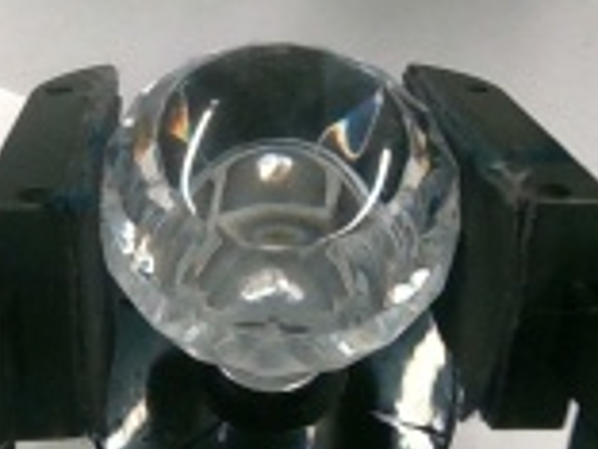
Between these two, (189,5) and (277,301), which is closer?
(277,301)

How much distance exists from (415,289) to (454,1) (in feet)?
0.449

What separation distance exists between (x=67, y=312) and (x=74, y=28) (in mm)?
125

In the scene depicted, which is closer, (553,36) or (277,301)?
(277,301)

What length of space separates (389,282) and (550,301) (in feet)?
0.051

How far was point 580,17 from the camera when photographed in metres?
0.206

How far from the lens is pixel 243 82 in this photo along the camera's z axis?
3.70 inches

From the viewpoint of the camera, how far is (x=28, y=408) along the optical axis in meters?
0.083

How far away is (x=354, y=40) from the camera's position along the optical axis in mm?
195

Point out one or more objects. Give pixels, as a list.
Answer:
- faceted clear knob (277,224)

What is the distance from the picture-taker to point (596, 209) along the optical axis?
0.263 feet

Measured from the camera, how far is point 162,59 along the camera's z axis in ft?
0.612

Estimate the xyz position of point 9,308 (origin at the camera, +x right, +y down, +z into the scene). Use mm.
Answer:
(-28, 8, 79)

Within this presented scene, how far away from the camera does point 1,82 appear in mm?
179

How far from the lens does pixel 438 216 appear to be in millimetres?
88

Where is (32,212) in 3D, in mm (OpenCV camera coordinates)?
(-25, -1, 76)
